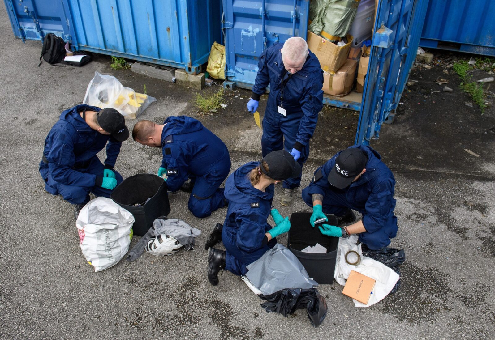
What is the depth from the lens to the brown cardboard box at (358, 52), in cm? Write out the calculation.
Opposite edges: (364, 45), (353, 59)
Actual size across the line of sight ≈ 26.3 cm
Size in the image = √((364 − 353)² + (59 − 45)²) = 18 px
Focal length ≈ 360 px
Distance from the camera = focal length × actual size / size in the image = 360 × 26.3 / 18 = 526.0 cm
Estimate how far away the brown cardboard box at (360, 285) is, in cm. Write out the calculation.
Opposite edges: (346, 280), (371, 292)
Actual size across the line of sight ≈ 22.8 cm
Size in the image = √((371 − 346)² + (292 − 280)²) = 28 px
Distance from the camera = focal length × actual size / size in the image = 360 × 22.8 / 28 = 293.1 cm
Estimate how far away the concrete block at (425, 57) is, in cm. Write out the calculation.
Opposite edges: (416, 57), (433, 57)
Actual size across the line of sight ≈ 33.1 cm
Size in the image = 433 − 416 = 17 px
Distance from the camera = focal length × actual size / size in the image = 360 × 33.1 / 17 = 700.9 cm
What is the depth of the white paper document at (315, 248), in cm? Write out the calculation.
Opposite edges: (300, 250), (326, 250)
Actual size across the line of sight ≈ 24.2 cm
Size in the image = 326 − 300 = 26 px
Distance from the camera = focal length × actual size / size in the image = 360 × 24.2 / 26 = 335.1 cm
